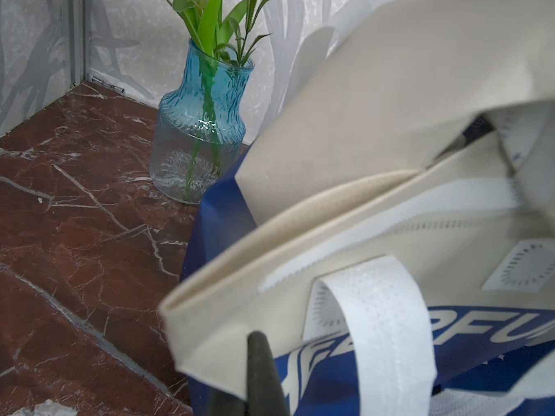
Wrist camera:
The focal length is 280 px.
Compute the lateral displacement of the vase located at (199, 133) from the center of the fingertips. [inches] 2.4 to the left
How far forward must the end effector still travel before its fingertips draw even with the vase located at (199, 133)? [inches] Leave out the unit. 11.1
